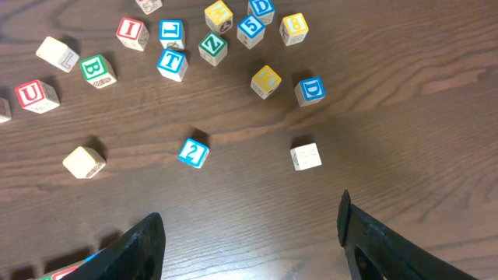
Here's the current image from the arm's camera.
[request] The yellow block seen at <219, 12> relative to the end effector axis, up/down, as seen from the wrist camera? I need it in cm. Number only. Use signs: + is down.
[reply] -8.7
[request] Would the gripper have to move left or right to meet the yellow-faced cube seen at <83, 162>?
[reply] left
[request] side-to-side offset of the pale-sided cube seen at <54, 51> from fingertips
I need it in cm. Number only. Positive means left.
[reply] +25.6
[request] Project the fingertip-to-pale-sided cube seen at <54, 51> vector onto the approach axis: how long is it? I need it in cm. Number only.
[reply] 27.6
